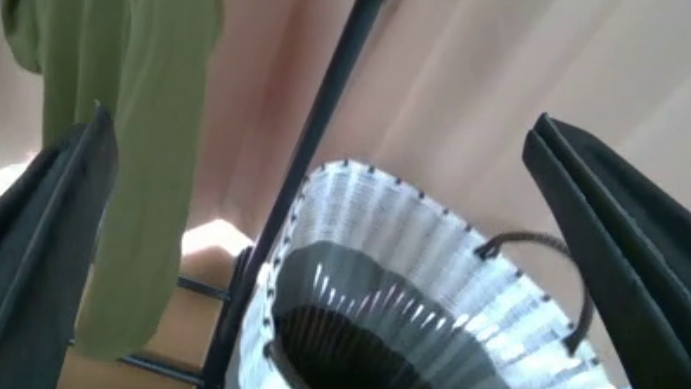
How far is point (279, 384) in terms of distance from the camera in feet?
1.736

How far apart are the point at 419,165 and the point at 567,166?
0.737 meters

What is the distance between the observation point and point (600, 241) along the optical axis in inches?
5.97

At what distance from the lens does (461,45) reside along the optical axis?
734 mm

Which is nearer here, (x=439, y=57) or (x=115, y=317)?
(x=115, y=317)

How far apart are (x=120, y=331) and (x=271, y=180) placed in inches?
17.37

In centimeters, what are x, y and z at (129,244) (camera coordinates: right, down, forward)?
(-19.0, 4.5, 48.2)

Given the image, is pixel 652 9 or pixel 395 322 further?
pixel 395 322

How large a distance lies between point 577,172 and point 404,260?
27.22 inches

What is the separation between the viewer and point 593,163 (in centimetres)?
17.0

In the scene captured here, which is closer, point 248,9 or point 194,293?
point 248,9

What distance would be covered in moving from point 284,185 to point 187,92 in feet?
1.065

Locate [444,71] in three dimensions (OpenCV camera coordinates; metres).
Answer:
(0.131, -0.166, 0.769)

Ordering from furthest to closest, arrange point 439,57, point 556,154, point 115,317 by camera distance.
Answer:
point 439,57 > point 115,317 > point 556,154

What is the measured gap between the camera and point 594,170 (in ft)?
0.547

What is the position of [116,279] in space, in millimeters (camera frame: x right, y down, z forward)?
(-217, 81, 522)

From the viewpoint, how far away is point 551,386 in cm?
72.2

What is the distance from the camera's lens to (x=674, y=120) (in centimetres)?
80.7

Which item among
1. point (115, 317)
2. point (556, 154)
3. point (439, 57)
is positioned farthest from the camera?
point (439, 57)

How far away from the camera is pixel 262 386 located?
562 millimetres

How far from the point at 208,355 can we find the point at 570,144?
3.027 feet

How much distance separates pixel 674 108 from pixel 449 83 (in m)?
0.296

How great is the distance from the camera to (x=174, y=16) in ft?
1.014
